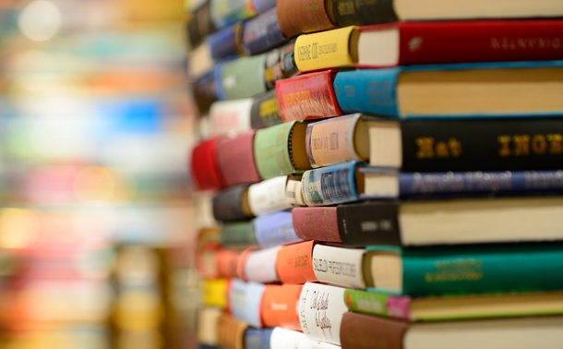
Q: Distance of the maroon book near (237, 160) from the lens? Reply in plain English.
A: Its depth is about 51.5 inches.
Q: Estimate the distance from the camera to the blue book near (274, 230). Reply in plain English.
A: Roughly 48.6 inches from the viewpoint.
Q: Depth reading at the red book near (307, 97)? Reply in plain English.
A: 44.1 inches or so.
